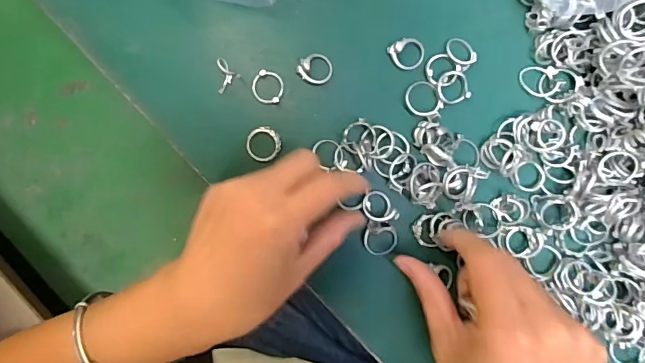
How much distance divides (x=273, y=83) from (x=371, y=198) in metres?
0.10

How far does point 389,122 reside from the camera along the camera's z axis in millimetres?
292

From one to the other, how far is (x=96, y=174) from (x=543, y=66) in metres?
0.95

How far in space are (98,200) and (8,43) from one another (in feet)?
1.42

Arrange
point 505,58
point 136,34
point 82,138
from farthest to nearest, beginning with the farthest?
1. point 82,138
2. point 505,58
3. point 136,34

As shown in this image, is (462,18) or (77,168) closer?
(462,18)

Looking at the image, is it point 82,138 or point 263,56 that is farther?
point 82,138

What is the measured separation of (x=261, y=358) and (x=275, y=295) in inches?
7.55

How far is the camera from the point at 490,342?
226 mm

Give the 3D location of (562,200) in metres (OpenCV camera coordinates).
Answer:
(0.145, 0.010, 0.294)

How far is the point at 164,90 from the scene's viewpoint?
275 millimetres

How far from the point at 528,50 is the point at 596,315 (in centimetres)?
16.7

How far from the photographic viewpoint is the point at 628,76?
272 mm

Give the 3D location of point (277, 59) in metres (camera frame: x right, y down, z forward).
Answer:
(-0.030, -0.081, 0.281)

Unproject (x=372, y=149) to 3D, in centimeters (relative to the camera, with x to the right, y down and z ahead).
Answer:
(3.1, -2.1, 28.6)

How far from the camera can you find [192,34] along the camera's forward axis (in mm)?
267

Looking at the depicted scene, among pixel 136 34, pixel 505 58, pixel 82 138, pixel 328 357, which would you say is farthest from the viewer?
pixel 82 138

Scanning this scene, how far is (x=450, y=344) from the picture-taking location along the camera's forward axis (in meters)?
0.25

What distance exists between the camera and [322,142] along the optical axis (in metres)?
0.29

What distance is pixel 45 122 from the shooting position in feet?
3.17

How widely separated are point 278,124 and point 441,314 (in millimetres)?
148

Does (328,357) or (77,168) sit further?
(77,168)

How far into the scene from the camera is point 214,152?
287 millimetres
